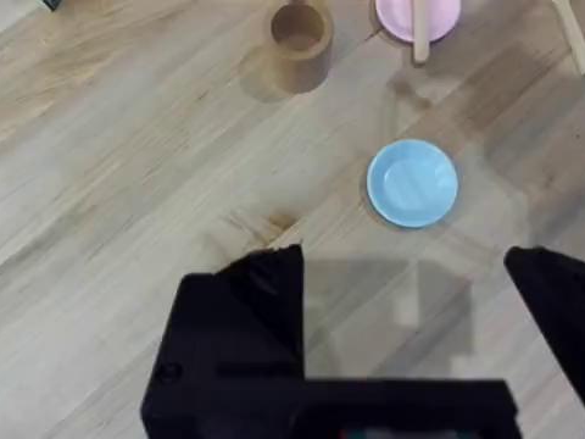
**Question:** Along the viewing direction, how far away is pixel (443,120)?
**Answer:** 16.0 inches.

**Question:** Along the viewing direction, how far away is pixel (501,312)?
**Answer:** 14.7 inches.

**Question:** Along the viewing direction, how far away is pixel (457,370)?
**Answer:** 14.5 inches.

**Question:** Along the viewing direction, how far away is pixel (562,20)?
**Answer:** 16.5 inches.

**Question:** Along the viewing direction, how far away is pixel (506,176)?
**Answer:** 15.6 inches.

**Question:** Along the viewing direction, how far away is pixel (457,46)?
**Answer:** 16.5 inches.

